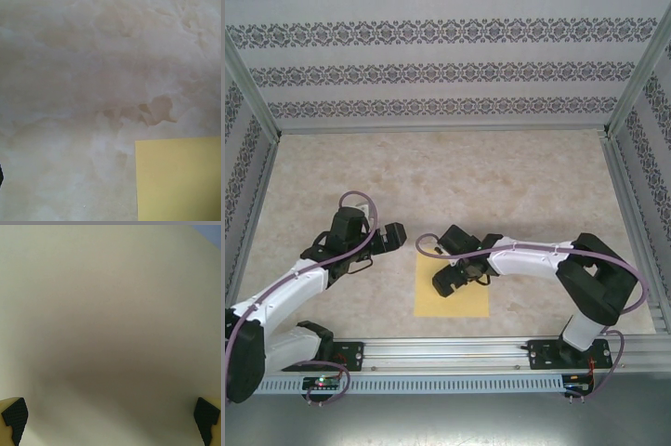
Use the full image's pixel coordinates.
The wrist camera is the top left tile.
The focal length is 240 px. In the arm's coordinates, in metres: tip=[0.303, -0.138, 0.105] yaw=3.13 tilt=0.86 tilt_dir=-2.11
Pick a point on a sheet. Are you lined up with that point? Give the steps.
Sheet: pixel (198, 175)
Going straight down, the gripper lands at: (50, 156)
Error right in the picture ≈ 0.147 m
Error up in the picture ≈ -0.020 m
Picture right, in the arm's axes = (cos(yaw), sin(yaw)) = (cos(3.13), sin(3.13)) = (-1.000, 0.012)
Picture up, in the arm's axes = (-sin(yaw), cos(yaw)) = (-0.012, -1.000)
Move = error right * picture right + error up * picture up = 0.147 * (-1.000, 0.012) + (-0.020) * (-0.012, -1.000) = (-0.147, 0.022) m
New position = tip + move = (0.303, -0.138) + (-0.147, 0.022) = (0.156, -0.116) m
Distance to move = sqrt((-0.147)^2 + 0.022^2) = 0.149 m
Lined up (within 0.02 m)? 0.149 >= 0.02, so no
